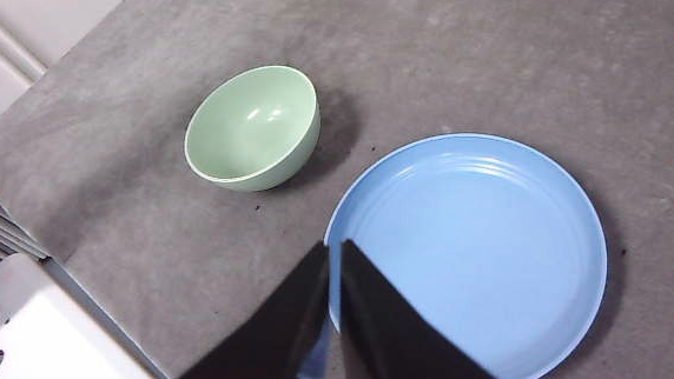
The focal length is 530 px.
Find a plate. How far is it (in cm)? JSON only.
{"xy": [481, 230], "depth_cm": 40.2}
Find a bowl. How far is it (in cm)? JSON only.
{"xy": [253, 132], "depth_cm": 55.6}
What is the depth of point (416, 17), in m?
0.573
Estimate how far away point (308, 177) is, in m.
0.494
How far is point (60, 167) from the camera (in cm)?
63.2
